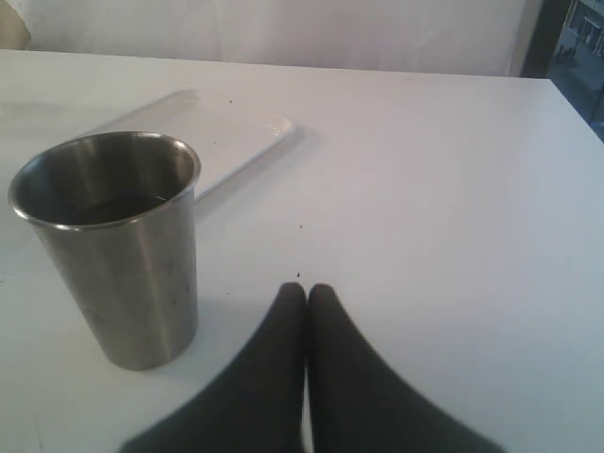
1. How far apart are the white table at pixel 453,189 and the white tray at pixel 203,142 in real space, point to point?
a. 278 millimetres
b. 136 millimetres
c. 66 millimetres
a.
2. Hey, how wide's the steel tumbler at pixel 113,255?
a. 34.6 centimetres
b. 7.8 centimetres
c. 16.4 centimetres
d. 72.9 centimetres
b.
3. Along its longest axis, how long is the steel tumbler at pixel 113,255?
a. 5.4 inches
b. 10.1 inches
a.
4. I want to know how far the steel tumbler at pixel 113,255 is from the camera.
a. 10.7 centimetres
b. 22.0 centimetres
b.
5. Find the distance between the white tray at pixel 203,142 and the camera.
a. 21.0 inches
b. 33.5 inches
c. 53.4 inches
a.
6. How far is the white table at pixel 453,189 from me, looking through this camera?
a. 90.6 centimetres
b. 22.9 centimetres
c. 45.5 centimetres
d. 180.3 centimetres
c.
